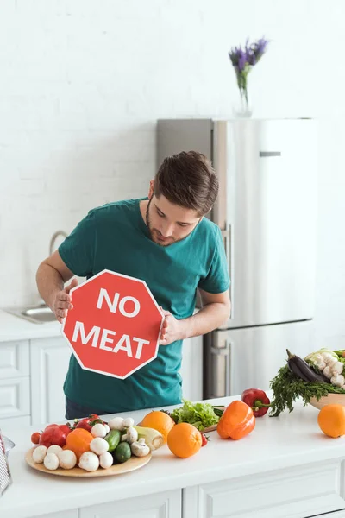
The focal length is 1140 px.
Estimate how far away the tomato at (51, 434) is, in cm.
281.5
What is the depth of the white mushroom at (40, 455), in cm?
277.5
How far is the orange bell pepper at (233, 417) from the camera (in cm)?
301.1
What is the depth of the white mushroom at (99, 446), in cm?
275.5
